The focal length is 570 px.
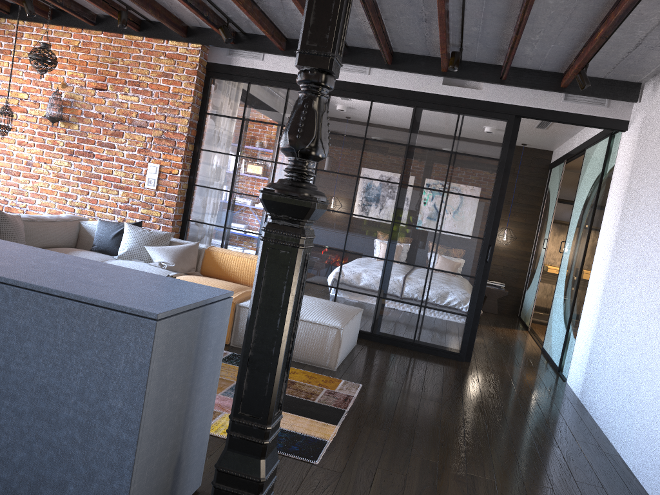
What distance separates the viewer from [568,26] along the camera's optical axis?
3888mm

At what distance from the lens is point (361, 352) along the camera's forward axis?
5124 millimetres

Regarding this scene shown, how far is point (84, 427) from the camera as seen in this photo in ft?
5.85

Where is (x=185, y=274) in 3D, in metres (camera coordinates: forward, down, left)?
(5.14, 0.21, 1.30)

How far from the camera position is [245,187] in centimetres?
586

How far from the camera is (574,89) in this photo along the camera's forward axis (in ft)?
16.2

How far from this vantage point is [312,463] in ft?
9.15

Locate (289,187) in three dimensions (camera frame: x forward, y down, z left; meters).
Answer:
(1.88, -0.21, 0.13)

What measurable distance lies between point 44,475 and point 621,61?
15.1 ft

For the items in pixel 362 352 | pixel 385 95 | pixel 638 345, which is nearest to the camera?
pixel 638 345

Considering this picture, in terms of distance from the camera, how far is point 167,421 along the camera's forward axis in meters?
1.93

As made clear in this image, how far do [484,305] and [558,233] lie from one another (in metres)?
1.67

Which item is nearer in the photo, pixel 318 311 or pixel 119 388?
pixel 119 388

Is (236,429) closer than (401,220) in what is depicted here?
Yes

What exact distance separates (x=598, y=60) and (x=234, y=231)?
3636 millimetres

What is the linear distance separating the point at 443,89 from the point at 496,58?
2.01ft

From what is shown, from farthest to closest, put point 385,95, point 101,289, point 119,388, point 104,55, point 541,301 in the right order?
point 541,301 > point 104,55 > point 385,95 > point 101,289 > point 119,388

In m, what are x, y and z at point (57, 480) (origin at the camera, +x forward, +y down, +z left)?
(1.81, 0.73, 0.86)

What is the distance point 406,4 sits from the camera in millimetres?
4031

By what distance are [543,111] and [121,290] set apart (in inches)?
175

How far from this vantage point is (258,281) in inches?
76.2

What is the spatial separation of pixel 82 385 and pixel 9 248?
0.89 m

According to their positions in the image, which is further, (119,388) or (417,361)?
(417,361)
